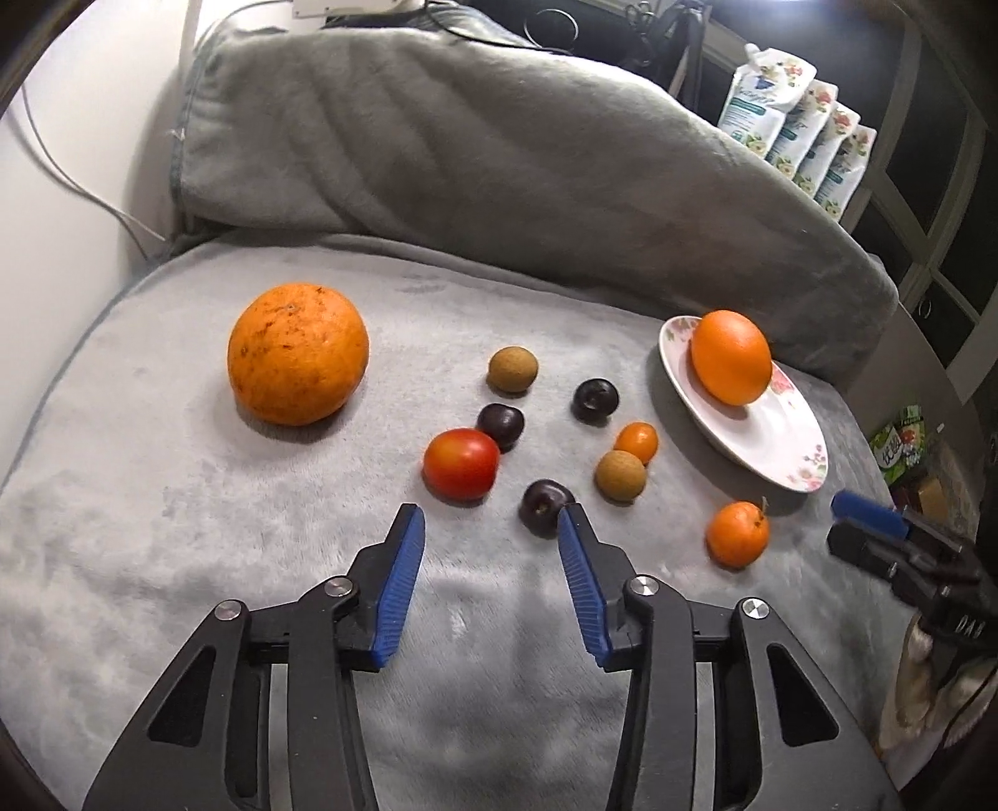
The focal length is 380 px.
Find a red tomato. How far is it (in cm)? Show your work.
Pixel: (462, 463)
Edge pixels: (423, 454), (496, 474)
Size in pixels = sqrt((496 - 423)^2 + (474 - 454)^2) = 76 px
Actual size: about 3.2 cm
Depth = focal length * actual size / size in pixels = 380 * 3.2 / 76 = 16.0 cm
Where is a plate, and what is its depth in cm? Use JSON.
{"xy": [768, 437], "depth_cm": 26.0}
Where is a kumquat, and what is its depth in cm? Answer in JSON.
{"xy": [637, 440], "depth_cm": 20.1}
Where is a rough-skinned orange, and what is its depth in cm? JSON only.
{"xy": [297, 353], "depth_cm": 14.5}
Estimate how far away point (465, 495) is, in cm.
16.2
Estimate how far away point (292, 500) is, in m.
0.147
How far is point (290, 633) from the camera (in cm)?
6.1
